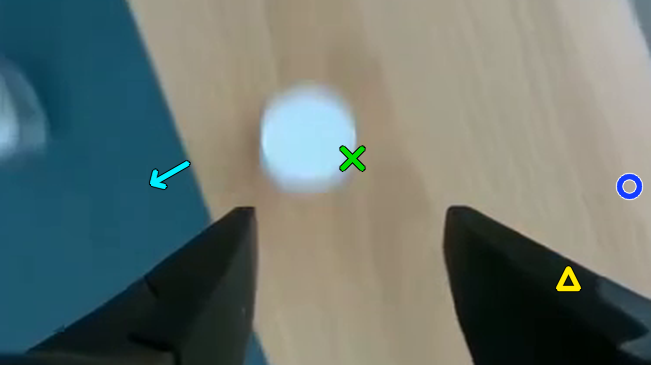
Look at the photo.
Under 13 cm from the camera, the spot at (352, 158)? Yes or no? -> no
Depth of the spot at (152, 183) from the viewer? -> about 34.4 cm
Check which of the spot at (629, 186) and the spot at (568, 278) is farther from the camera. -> the spot at (629, 186)
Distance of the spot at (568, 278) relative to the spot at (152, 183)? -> about 30.1 cm
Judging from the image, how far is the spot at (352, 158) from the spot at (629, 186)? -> about 11.9 cm
